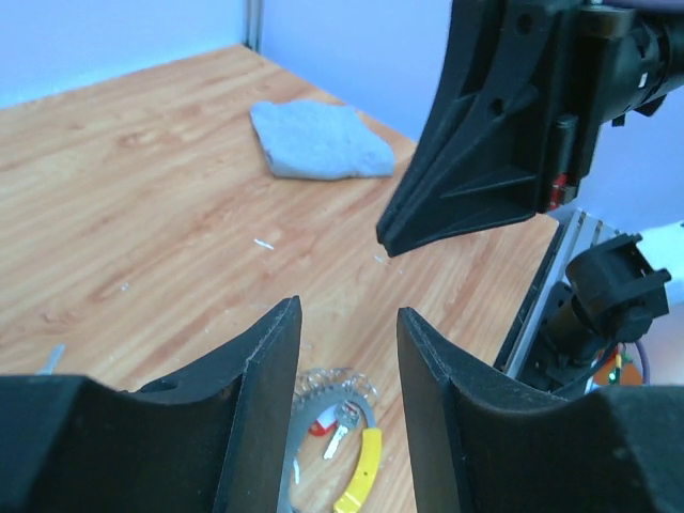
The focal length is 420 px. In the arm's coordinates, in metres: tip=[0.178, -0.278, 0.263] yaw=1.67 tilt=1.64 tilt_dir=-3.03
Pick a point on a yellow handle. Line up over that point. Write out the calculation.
Yellow handle: at (355, 496)
Spot straight below the gripper: (280, 501)
Gap right in the image ≈ 0.059 m
Gap up in the image ≈ 0.005 m
Image right, in the arm's axes = (cos(yaw), sin(yaw)) = (cos(1.67), sin(1.67)) = (-0.099, 0.995)
Image up, in the arm's axes = (-sin(yaw), cos(yaw)) = (-0.995, -0.099)
Move = gap right · image right + gap up · image up = 0.059 · (-0.099, 0.995) + 0.005 · (-0.995, -0.099) = (-0.011, 0.058) m
Goal = tip + move = (0.178, -0.278) + (-0.011, 0.058) = (0.167, -0.220) m
Distance to move = √((-0.011)² + 0.058²) = 0.059 m
Lined up already (within 0.02 m)? 0.059 ≥ 0.02, so no
